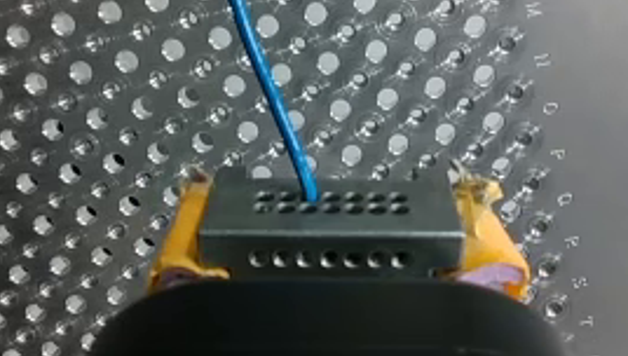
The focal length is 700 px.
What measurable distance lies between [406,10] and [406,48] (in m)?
0.015

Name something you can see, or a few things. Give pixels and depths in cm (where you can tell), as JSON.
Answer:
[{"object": "blue cable", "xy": [254, 38]}, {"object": "black connector", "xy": [326, 226]}, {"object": "perforated tabletop", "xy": [10, 50], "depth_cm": 29.4}]

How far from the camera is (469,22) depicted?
28.6 cm

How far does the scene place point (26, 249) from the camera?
325mm

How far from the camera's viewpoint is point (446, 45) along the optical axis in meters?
0.289

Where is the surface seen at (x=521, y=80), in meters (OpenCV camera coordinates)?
(0.089, -0.042, 0.300)

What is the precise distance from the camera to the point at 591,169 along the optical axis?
12.37 inches

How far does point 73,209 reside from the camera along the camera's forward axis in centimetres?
31.5

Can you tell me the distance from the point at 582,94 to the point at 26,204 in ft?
0.812

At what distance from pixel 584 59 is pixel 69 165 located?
0.226 metres

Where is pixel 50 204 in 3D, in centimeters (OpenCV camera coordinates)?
(-11.6, 1.2, 31.5)

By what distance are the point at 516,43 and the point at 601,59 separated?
38mm

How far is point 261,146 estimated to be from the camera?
11.90 inches

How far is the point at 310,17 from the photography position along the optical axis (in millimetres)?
283

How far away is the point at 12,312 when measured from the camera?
333 millimetres
